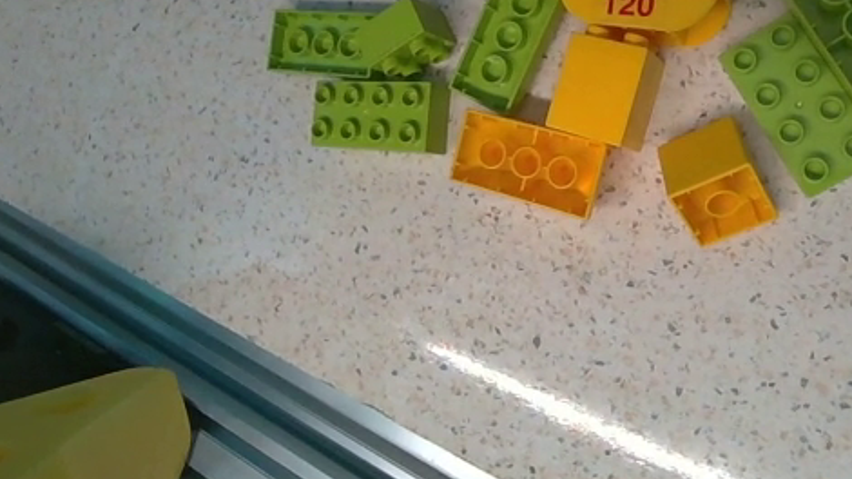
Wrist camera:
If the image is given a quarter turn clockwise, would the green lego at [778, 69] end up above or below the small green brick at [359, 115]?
below
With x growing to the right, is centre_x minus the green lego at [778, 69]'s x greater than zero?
no
